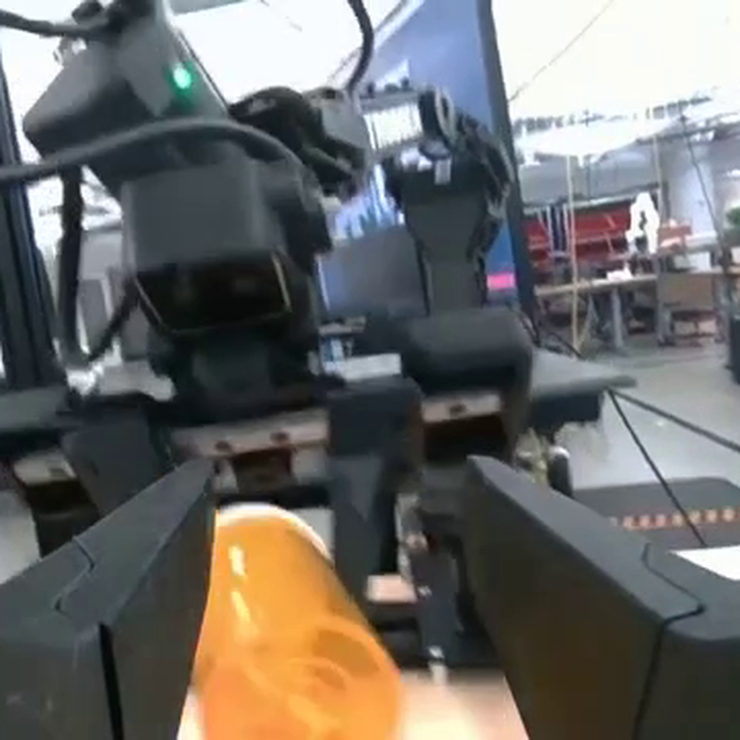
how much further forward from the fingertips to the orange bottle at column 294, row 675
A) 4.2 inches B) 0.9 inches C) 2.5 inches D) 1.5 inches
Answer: B
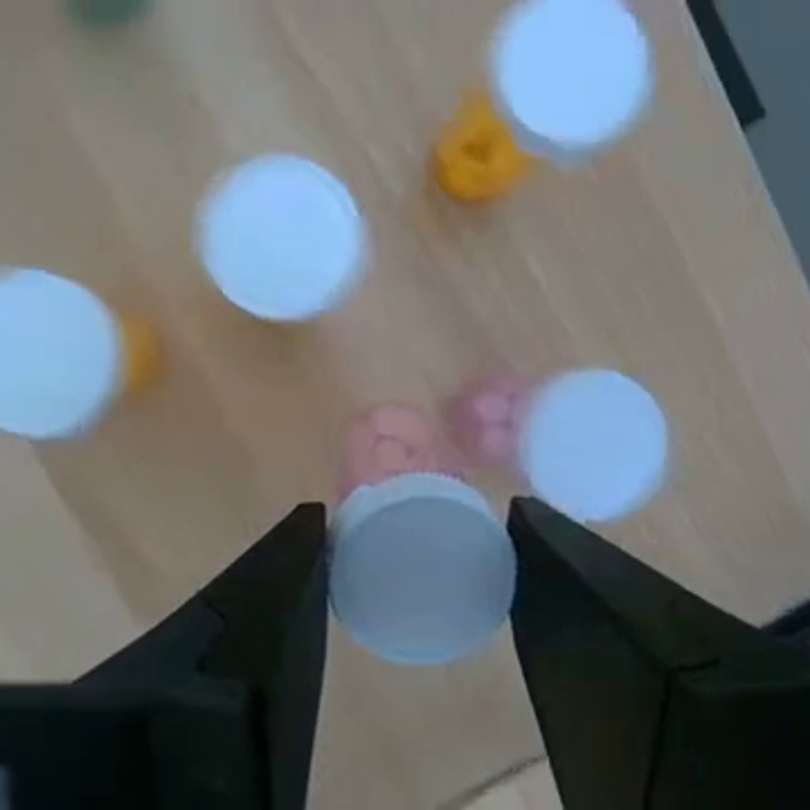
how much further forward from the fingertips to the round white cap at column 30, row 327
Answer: 0.6 inches
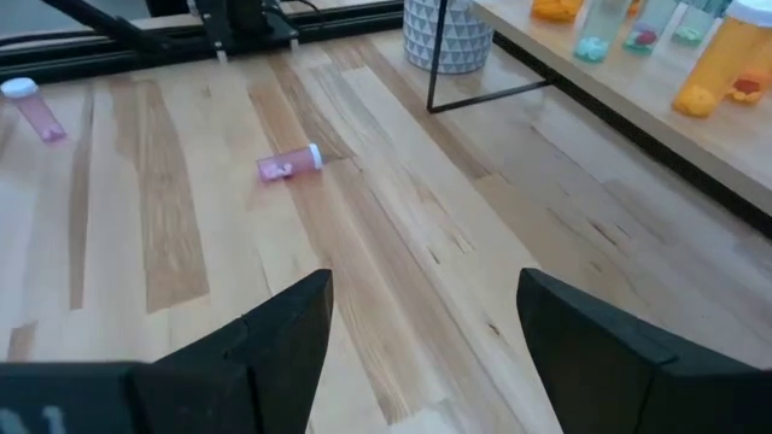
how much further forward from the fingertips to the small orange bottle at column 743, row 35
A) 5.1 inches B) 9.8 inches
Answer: A
